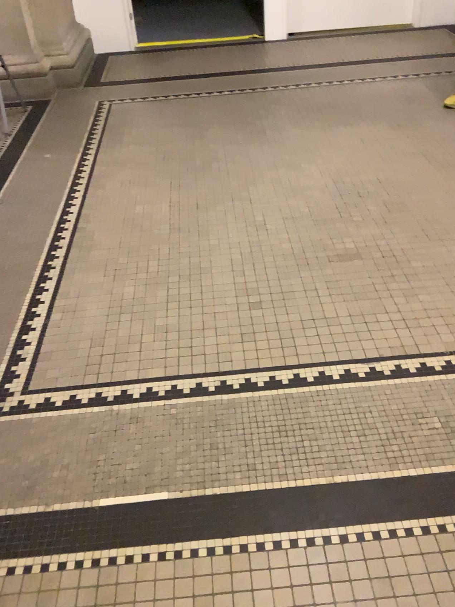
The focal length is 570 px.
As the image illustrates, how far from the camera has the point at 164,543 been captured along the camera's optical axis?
4.49 feet

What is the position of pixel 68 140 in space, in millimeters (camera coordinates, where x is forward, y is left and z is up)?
(3543, 995, 1021)

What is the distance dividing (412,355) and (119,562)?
1.06 m

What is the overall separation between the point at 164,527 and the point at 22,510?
0.38 m

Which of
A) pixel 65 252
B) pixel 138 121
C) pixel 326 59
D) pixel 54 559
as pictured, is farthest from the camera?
pixel 326 59

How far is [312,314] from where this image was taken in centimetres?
203

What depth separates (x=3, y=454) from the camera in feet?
5.34

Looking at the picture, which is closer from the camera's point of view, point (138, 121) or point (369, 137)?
point (369, 137)

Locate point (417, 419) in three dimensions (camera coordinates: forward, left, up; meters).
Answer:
(1.62, -0.54, -0.33)

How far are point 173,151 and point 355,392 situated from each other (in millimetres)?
2070

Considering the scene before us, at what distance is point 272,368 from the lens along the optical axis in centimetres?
183

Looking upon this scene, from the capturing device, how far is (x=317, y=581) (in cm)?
128

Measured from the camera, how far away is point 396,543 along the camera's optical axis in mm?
1325

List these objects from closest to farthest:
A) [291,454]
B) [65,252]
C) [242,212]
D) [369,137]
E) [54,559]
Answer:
[54,559] < [291,454] < [65,252] < [242,212] < [369,137]

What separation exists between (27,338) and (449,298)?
4.97 ft

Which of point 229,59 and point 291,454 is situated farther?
point 229,59

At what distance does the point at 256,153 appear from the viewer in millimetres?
3176

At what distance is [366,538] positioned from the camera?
4.39 feet

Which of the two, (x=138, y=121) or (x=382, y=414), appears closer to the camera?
(x=382, y=414)

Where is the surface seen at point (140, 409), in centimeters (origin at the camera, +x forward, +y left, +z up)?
(173, 26, -32)

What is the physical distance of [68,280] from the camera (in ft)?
7.57

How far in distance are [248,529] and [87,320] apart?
1.03 meters

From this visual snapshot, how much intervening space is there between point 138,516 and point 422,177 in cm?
216
